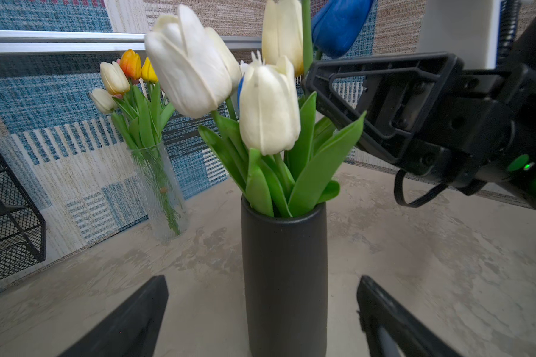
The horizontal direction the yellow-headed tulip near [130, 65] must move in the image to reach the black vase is right.
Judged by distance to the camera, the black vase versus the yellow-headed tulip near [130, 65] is closer.
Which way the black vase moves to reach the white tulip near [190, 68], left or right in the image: left.
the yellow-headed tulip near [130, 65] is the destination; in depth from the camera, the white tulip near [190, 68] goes farther
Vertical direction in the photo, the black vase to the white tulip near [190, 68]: up.
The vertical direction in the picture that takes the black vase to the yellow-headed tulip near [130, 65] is up.
